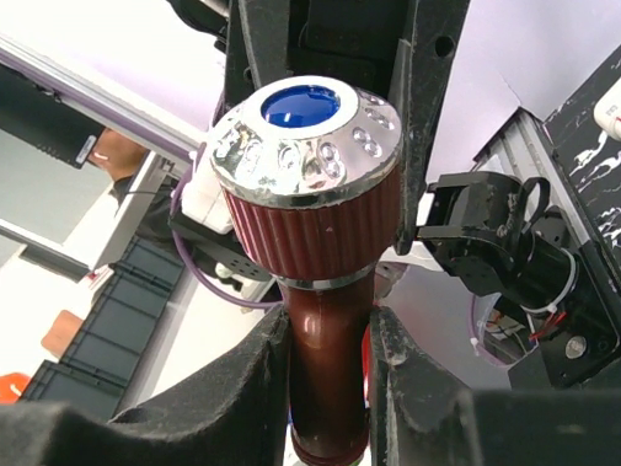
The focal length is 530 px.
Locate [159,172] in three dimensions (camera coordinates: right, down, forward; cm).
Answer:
(-25.9, -10.4, 95.6)

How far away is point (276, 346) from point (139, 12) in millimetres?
659

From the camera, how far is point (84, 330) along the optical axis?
235.1 cm

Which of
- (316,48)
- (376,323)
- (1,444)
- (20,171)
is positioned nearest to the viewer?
(1,444)

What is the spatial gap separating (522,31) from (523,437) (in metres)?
0.70

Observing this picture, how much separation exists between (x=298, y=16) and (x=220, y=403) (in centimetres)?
15.9

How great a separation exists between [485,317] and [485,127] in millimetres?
295

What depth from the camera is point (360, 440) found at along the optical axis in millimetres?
130

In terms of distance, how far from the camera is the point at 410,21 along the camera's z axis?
19.5 cm

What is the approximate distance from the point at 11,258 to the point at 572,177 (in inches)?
114.66

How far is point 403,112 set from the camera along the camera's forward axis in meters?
0.18

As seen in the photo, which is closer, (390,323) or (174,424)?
(174,424)

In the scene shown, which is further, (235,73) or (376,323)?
(235,73)

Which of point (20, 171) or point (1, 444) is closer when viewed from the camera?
point (1, 444)

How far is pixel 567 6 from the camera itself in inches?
24.06

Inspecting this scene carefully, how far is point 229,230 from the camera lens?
549 mm

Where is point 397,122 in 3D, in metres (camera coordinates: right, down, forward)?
(0.017, -0.021, 0.103)

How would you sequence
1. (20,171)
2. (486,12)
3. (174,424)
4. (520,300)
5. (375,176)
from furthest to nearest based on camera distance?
(20,171) > (486,12) > (520,300) > (375,176) > (174,424)

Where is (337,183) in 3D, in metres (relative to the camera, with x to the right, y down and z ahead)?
(0.005, -0.009, 0.094)

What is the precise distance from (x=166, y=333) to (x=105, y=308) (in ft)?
0.96

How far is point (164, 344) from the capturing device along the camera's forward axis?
2.46 m

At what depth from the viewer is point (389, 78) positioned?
21.0cm

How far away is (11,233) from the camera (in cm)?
290.6
